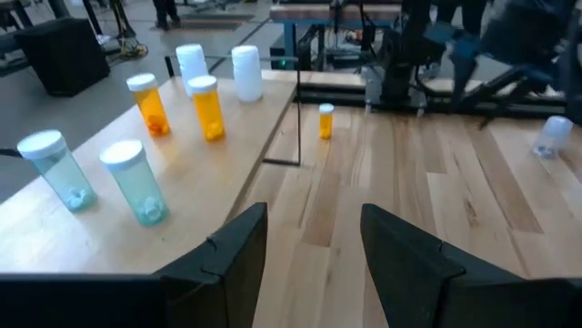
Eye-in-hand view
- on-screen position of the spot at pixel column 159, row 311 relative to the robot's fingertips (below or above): Below
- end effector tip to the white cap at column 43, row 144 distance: 20.9 cm
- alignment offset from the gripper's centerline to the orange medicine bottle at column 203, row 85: 9.4 cm to the left; 3.3 cm up
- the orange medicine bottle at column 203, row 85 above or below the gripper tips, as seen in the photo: Above
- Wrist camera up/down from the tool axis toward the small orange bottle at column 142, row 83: Up
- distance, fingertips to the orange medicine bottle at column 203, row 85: 21.0 cm
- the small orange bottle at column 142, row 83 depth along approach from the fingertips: 19.7 cm
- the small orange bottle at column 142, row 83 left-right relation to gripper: Left
